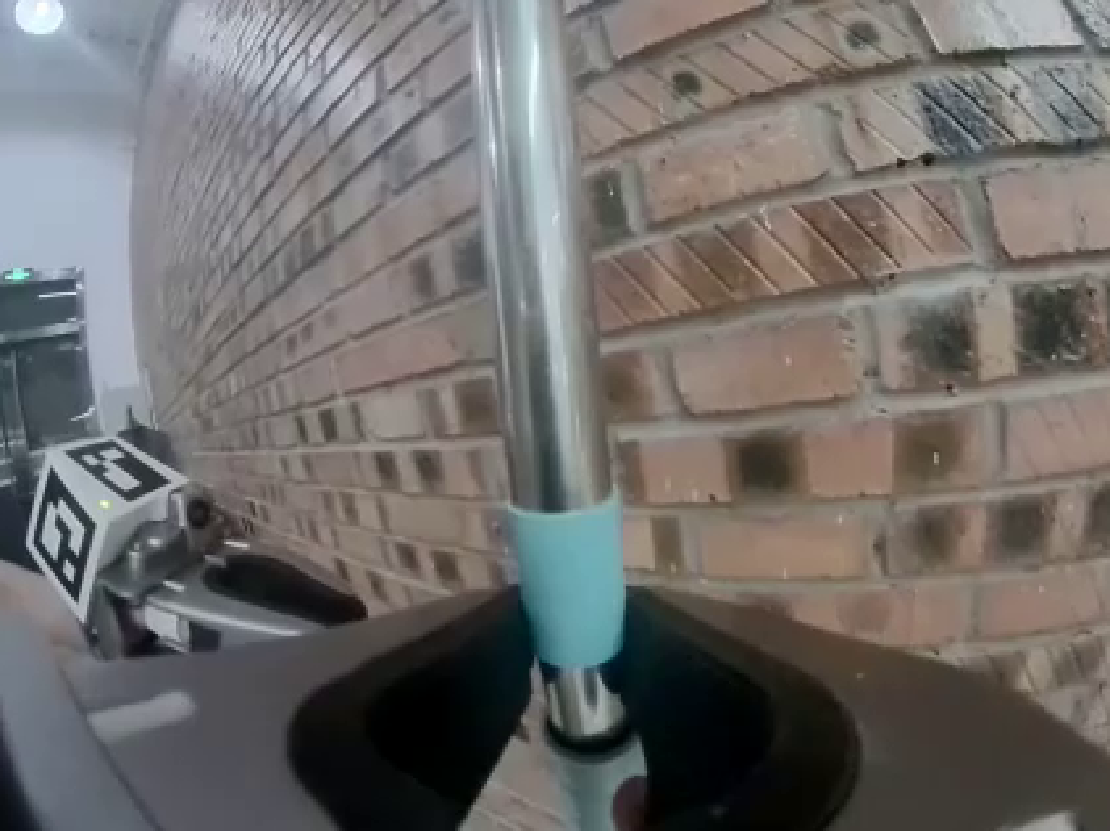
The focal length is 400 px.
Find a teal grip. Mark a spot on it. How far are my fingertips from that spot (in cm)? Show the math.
Where the fingertips would meet: at (557, 584), depth: about 10.7 cm
Teal grip: at (572, 579), depth: about 8.5 cm
Forward = object depth - fingertip depth = 8.5 - 10.7 = -2.2 cm
Right of the fingertips: about 0.5 cm
Down from the fingertips: about -1.2 cm
Distance = sqrt(forward^2 + right^2 + down^2) = sqrt((-2.2)^2 + 0.5^2 + (-1.2)^2) = 2.6 cm
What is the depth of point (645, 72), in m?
0.220
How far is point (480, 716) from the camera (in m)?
0.073
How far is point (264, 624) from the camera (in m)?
0.143
